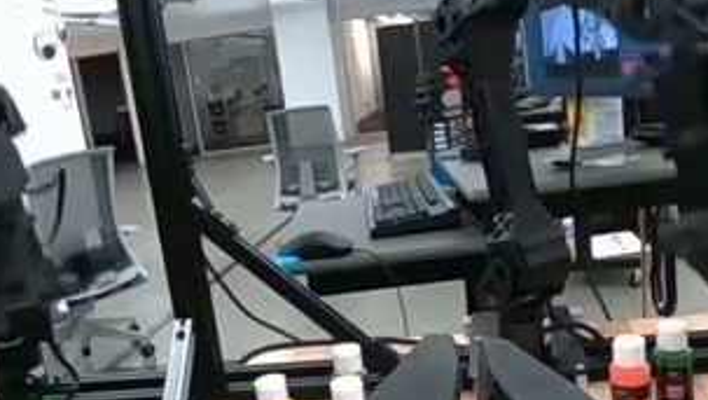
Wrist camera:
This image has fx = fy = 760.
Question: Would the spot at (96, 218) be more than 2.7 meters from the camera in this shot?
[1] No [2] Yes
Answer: 2

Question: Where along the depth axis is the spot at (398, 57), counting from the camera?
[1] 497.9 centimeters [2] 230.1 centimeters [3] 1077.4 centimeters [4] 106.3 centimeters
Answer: 1

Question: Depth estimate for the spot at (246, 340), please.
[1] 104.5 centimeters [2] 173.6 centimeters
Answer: 1

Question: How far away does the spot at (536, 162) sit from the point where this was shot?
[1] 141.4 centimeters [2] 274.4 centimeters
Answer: 1

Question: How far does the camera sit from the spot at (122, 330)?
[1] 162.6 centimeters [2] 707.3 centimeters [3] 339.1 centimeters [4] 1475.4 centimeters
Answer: 3

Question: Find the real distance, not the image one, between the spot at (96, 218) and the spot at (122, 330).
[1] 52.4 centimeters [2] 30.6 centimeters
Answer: 1

